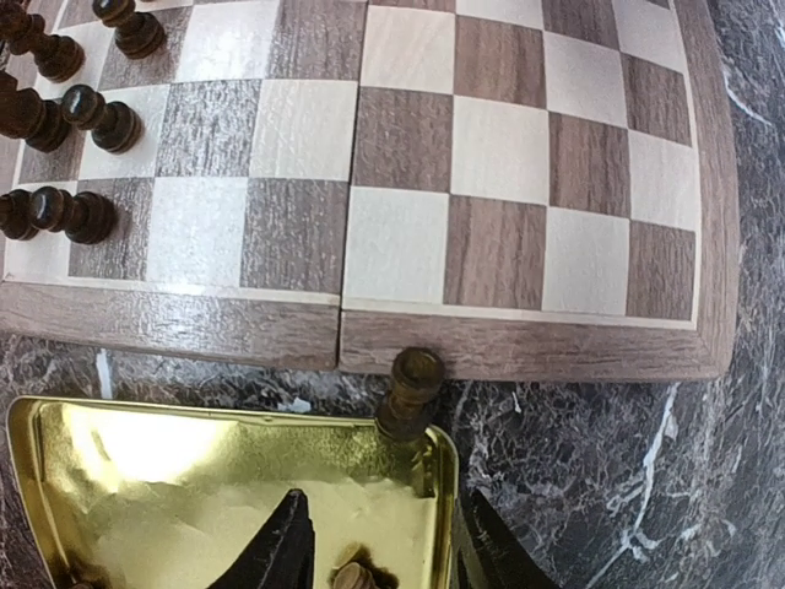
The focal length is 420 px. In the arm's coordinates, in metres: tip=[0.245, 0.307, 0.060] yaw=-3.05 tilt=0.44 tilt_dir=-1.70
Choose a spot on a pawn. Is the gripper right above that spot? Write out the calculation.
Pawn: pixel (115, 125)
Where the gripper would land: (369, 443)
Gap right in the image ≈ -0.075 m
Gap up in the image ≈ 0.101 m
Image right, in the arm's axes = (cos(yaw), sin(yaw)) = (cos(-3.05), sin(-3.05)) = (-0.996, -0.091)
Image up, in the arm's axes = (-sin(yaw), cos(yaw)) = (0.091, -0.996)
Move = gap right × image right + gap up × image up = -0.075 × (-0.996, -0.091) + 0.101 × (0.091, -0.996) = (0.084, -0.094) m
New position = tip + move = (0.245, 0.307) + (0.084, -0.094) = (0.329, 0.213) m
Length of the move = √(0.084² + (-0.094)²) = 0.126 m
Lined up (within 0.02 m)? 0.126 ≥ 0.02, so no
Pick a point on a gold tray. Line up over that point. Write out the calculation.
Gold tray: pixel (145, 496)
Where the gripper would land: (369, 443)
Gap right in the image ≈ -0.088 m
Gap up in the image ≈ -0.026 m
Image right, in the arm's axes = (cos(yaw), sin(yaw)) = (cos(-3.05), sin(-3.05)) = (-0.996, -0.091)
Image up, in the arm's axes = (-sin(yaw), cos(yaw)) = (0.091, -0.996)
Move = gap right × image right + gap up × image up = -0.088 × (-0.996, -0.091) + (-0.026) × (0.091, -0.996) = (0.085, 0.034) m
New position = tip + move = (0.245, 0.307) + (0.085, 0.034) = (0.330, 0.341) m
Length of the move = √(0.085² + 0.034²) = 0.092 m
Lined up to begin with (within 0.02 m)? 0.092 ≥ 0.02, so no
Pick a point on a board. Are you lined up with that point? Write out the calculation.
Board: pixel (492, 183)
Where the gripper would land: (369, 443)
Gap right in the image ≈ 0.034 m
Gap up in the image ≈ 0.083 m
Image right, in the arm's axes = (cos(yaw), sin(yaw)) = (cos(-3.05), sin(-3.05)) = (-0.996, -0.091)
Image up, in the arm's axes = (-sin(yaw), cos(yaw)) = (0.091, -0.996)
Move = gap right × image right + gap up × image up = 0.034 × (-0.996, -0.091) + 0.083 × (0.091, -0.996) = (-0.026, -0.086) m
New position = tip + move = (0.245, 0.307) + (-0.026, -0.086) = (0.219, 0.221) m
Length of the move = √((-0.026)² + (-0.086)²) = 0.090 m
Lined up (within 0.02 m)? 0.090 ≥ 0.02, so no
